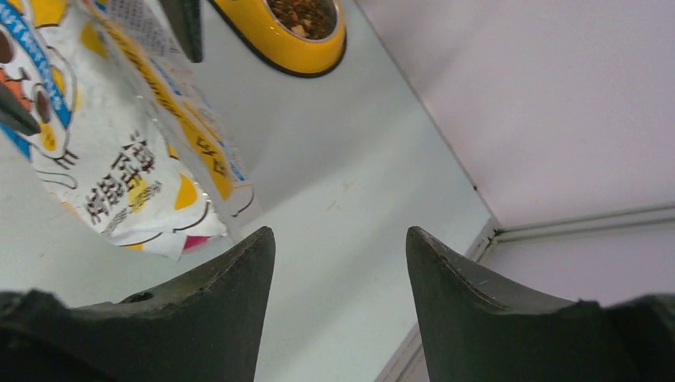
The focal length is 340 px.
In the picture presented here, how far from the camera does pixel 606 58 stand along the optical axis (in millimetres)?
485

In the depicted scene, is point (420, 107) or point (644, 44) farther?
point (420, 107)

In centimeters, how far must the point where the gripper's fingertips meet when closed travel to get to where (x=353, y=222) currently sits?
40.7

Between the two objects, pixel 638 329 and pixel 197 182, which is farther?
pixel 197 182

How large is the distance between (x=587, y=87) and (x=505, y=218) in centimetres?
31.7

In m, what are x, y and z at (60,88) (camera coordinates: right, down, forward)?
(-0.180, -0.066, 0.218)

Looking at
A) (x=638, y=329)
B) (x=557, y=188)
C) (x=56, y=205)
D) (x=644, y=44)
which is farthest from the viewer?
(x=557, y=188)

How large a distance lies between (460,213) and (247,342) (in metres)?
0.647

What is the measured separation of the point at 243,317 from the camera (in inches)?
4.07

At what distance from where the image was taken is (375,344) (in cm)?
52.4

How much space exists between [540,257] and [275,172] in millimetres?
517

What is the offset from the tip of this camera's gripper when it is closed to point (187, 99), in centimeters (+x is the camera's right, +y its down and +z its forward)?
(-11.9, -9.0, 11.7)

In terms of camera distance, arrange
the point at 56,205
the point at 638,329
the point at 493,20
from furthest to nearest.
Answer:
the point at 493,20 → the point at 56,205 → the point at 638,329

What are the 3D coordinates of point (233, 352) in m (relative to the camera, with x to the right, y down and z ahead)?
(-0.029, 0.044, 0.093)

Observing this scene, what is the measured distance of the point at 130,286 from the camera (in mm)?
381

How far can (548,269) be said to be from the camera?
603mm

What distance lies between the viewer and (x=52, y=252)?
1.159ft

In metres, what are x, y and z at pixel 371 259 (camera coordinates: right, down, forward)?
(0.050, 0.111, 0.556)

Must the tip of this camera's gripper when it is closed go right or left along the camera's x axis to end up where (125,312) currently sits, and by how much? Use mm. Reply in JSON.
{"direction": "left", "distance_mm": 38}

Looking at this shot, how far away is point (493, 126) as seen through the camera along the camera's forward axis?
0.651m

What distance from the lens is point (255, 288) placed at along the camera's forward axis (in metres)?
0.116

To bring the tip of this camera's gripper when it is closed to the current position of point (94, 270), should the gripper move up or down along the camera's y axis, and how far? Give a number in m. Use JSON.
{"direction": "down", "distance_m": 0.068}

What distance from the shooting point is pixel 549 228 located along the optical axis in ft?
2.225

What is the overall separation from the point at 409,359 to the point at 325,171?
33.2 cm

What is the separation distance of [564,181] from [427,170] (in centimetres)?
24.4

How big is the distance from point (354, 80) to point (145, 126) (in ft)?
1.546

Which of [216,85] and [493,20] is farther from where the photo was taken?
[493,20]
